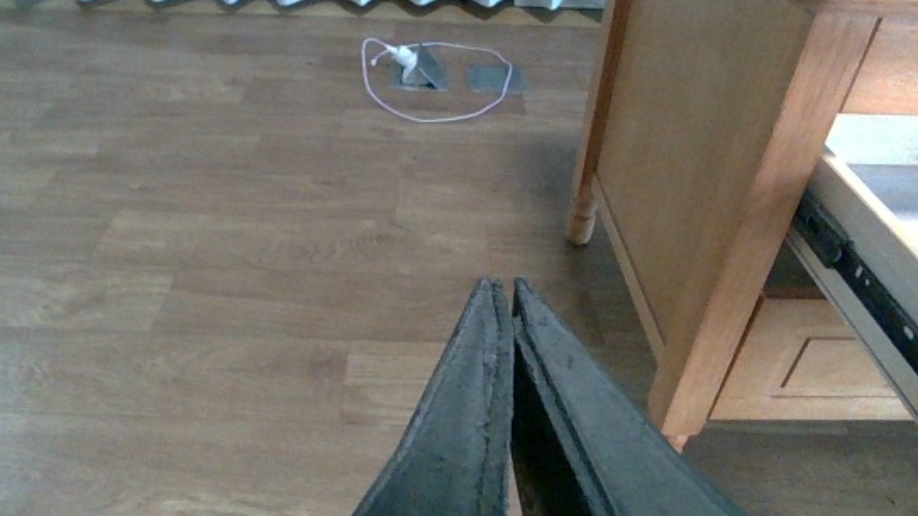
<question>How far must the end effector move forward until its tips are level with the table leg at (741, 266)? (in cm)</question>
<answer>30 cm</answer>
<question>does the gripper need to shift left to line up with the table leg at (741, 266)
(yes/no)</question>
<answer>No</answer>
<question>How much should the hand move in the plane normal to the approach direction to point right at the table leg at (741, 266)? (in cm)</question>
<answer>Right: 21 cm, down: 23 cm</answer>
